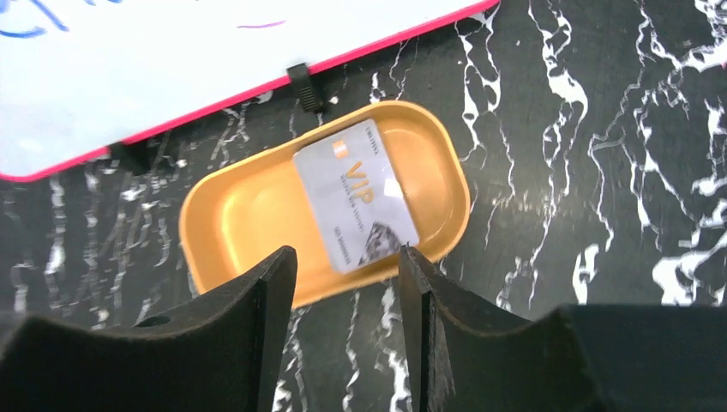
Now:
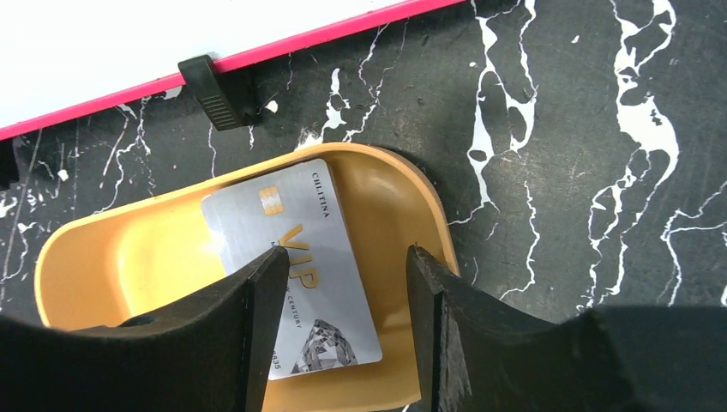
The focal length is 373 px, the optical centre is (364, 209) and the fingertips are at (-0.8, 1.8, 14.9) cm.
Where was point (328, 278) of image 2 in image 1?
[379, 195]
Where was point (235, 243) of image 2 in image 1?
[316, 179]
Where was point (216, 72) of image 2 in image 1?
[309, 73]
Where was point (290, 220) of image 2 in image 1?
[353, 159]
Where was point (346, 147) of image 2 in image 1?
[391, 103]
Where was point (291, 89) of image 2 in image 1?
[346, 88]
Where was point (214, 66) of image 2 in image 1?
[308, 70]
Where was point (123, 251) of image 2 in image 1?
[226, 209]
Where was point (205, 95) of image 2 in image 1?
[301, 88]
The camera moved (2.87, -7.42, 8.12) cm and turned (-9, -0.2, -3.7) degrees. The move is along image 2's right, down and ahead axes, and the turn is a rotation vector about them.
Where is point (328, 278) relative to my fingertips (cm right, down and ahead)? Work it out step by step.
Same point in image 1: (379, 195)
Lens distortion: small
With the camera's turn undone = (379, 195) rotated by (9, 0.2, 3.7) degrees = (383, 137)
Parallax in y = 137 - 278 = -141 px
Pixels from centre = 137 - 209 = -72 px
Depth = (focal length * move down - pixels from centre * move ahead) / parallax = (373 * (-7.42) - (-72) * 8.12) / (-141) = (-2767.66 - (-584.64)) / (-141) = -2183.02 / (-141) = 15.5 cm
Right of the camera = (x - centre x) * depth / focal length = (328 - 364) * 15.5 / 373 = -1.5 cm
Down from the camera = (y - centre y) * depth / focal length = (278 - 209) * 15.5 / 373 = 2.9 cm
From the fingertips = (right, down, depth) - fingertips = (-1.5, 2.9, 15.5) - (-0.8, 1.8, 14.9) = (-0.7, 1.1, 0.6) cm
If I closed now, would that point be between the fingertips? maybe
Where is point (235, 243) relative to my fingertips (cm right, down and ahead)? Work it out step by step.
Same point in image 1: (316, 179)
Lens distortion: small
With the camera's turn undone = (316, 179) rotated by (9, 0.2, 3.7) degrees = (320, 116)
Parallax in y = 116 - 243 = -127 px
Pixels from centre = 116 - 209 = -93 px
Depth = (focal length * move down - pixels from centre * move ahead) / parallax = (373 * (-7.42) - (-93) * 8.12) / (-127) = (-2767.66 - (-755.16)) / (-127) = -2012.5 / (-127) = 15.8 cm
Right of the camera = (x - centre x) * depth / focal length = (235 - 364) * 15.8 / 373 = -5.5 cm
Down from the camera = (y - centre y) * depth / focal length = (243 - 209) * 15.8 / 373 = 1.4 cm
From the fingertips = (right, down, depth) - fingertips = (-5.5, 1.4, 15.8) - (-0.8, 1.8, 14.9) = (-4.7, -0.4, 0.9) cm
If I closed now, would that point be between the fingertips? maybe
